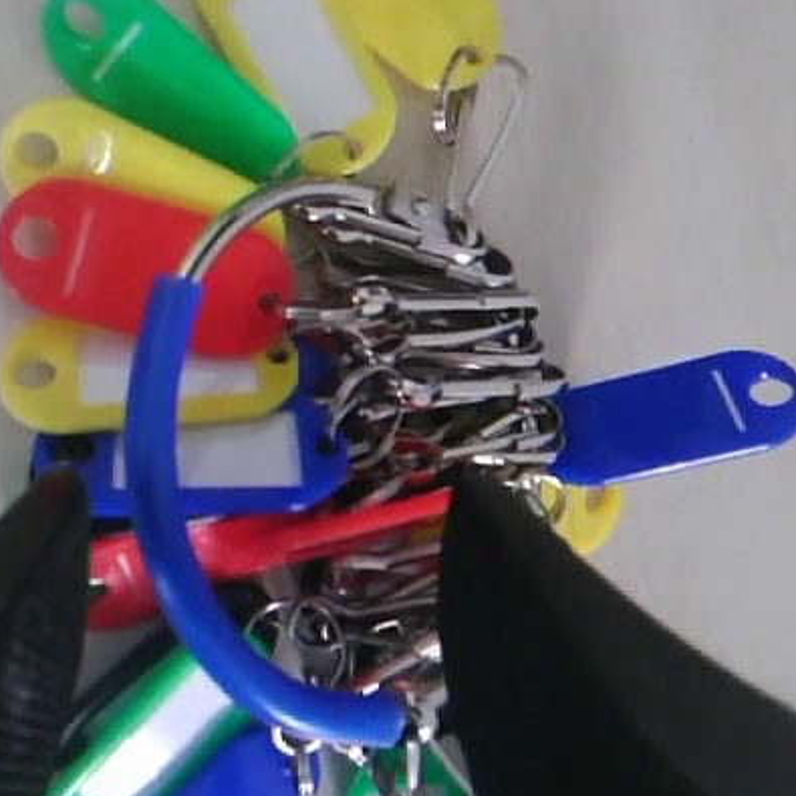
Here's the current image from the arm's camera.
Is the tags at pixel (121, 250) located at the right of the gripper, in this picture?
no
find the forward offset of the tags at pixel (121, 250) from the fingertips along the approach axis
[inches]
1.8 inches
